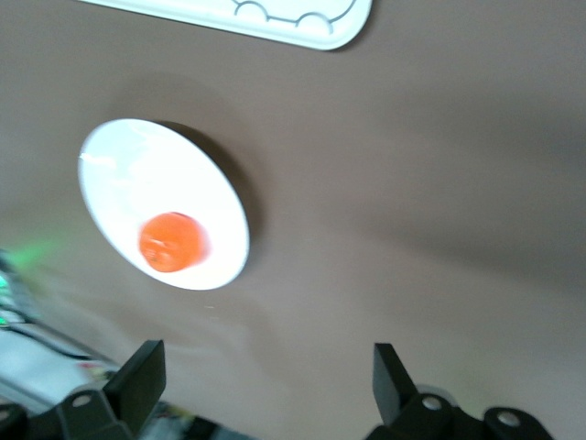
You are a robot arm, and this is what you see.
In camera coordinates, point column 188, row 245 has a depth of 0.409 m.
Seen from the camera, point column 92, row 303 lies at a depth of 0.624 m.
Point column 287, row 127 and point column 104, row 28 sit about 0.209 m from each other.
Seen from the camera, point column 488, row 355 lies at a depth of 0.385 m.
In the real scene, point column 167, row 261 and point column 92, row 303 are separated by 0.320 m, point to point.
